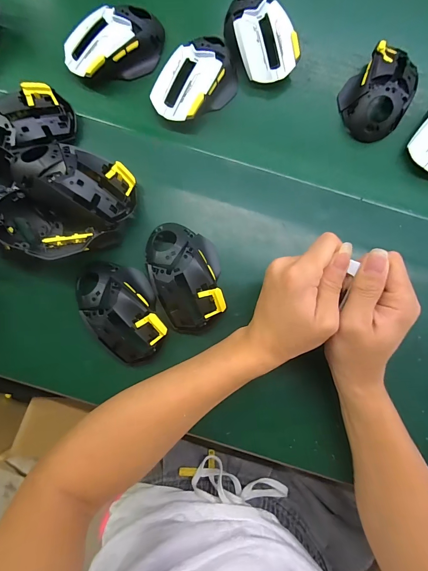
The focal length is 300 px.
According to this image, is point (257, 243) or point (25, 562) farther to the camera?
point (257, 243)

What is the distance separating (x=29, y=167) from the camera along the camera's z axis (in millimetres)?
269

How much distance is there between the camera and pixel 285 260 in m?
0.249

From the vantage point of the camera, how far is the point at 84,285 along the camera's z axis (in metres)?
0.307

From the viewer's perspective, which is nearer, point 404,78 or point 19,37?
point 404,78

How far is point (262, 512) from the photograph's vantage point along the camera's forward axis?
1.170 feet

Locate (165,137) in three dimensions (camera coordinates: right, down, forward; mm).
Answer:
(-57, -173, 343)

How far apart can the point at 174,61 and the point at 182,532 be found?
0.520 meters

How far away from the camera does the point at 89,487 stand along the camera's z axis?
9.43 inches

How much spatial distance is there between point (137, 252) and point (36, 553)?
10.04 inches

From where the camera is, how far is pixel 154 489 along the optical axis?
38.5 centimetres

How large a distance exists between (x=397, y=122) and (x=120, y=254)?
13.86 inches

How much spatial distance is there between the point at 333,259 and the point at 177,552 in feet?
1.103

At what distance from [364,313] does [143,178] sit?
0.263 meters

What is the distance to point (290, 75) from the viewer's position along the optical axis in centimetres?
36.1

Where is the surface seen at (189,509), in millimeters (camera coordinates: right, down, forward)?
(-29, 262, 352)

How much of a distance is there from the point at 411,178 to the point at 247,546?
0.444 metres

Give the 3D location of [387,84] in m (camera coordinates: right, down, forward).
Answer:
(0.190, -0.219, 0.321)

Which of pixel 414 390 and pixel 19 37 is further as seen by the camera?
pixel 19 37

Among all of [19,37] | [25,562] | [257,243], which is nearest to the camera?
[25,562]

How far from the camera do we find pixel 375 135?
0.338 meters

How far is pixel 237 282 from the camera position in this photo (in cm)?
33.1

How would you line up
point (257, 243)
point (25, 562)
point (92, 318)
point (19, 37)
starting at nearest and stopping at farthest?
point (25, 562) → point (92, 318) → point (257, 243) → point (19, 37)
